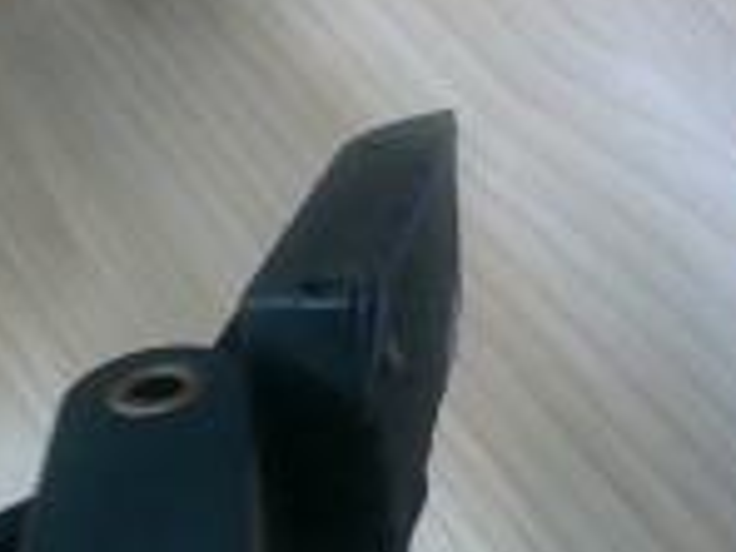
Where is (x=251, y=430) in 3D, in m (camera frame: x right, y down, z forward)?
(-0.007, 0.009, 0.070)

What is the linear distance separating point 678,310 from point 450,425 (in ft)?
0.138

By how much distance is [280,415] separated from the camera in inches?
3.06

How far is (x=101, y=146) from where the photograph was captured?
0.225m

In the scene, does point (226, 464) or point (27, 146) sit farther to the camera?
point (27, 146)

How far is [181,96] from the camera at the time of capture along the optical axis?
22.5 centimetres

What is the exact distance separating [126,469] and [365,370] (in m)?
0.016

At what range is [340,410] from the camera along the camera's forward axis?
7.6cm

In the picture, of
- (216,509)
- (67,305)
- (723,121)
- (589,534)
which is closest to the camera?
(216,509)

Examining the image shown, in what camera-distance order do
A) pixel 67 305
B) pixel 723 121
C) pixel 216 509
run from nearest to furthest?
pixel 216 509, pixel 723 121, pixel 67 305

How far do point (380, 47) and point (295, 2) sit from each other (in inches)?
0.92

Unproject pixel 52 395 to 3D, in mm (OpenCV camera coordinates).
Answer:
(-53, 20, 204)

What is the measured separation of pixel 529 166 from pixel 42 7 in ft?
0.382

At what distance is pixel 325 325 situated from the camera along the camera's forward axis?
7.4 cm

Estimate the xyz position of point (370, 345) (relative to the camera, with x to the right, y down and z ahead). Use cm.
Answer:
(0.1, 0.5, 7.6)

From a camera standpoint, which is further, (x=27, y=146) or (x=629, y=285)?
(x=27, y=146)

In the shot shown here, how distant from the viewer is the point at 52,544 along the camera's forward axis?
62 mm

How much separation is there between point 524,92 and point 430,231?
4.78 inches

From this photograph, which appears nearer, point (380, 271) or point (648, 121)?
point (380, 271)

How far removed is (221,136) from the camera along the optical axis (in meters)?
0.218

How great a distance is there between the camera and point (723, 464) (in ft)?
0.542

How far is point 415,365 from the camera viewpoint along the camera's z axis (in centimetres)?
8.4

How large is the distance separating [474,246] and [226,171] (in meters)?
0.052
